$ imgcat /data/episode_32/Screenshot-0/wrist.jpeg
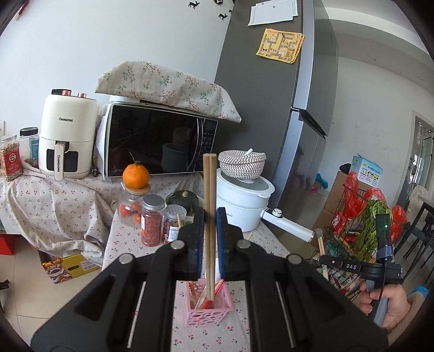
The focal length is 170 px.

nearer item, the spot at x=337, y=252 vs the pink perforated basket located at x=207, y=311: the pink perforated basket located at x=207, y=311
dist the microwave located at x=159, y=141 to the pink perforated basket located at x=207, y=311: 532mm
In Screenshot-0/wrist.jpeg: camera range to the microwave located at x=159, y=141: 574mm
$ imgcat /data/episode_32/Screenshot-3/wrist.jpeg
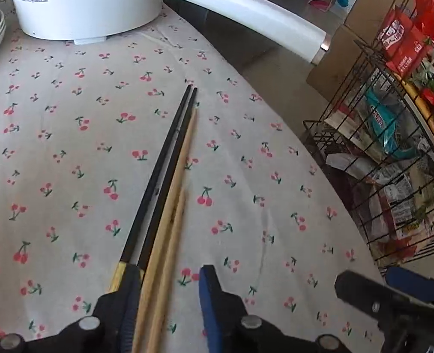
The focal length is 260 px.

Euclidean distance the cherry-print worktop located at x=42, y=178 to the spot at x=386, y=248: 436mm
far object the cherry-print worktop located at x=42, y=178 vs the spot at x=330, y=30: the spot at x=330, y=30
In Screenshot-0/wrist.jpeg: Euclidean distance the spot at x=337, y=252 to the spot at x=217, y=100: 763mm
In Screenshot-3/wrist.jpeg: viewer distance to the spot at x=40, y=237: 156mm
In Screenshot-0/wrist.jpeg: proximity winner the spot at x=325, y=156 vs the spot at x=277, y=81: the spot at x=277, y=81
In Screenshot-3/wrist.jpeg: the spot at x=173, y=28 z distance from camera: 337mm
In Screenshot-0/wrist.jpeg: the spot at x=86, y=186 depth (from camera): 459mm
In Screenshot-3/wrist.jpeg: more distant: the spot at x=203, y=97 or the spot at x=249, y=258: the spot at x=203, y=97
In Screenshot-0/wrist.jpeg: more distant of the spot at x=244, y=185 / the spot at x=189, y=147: the spot at x=189, y=147
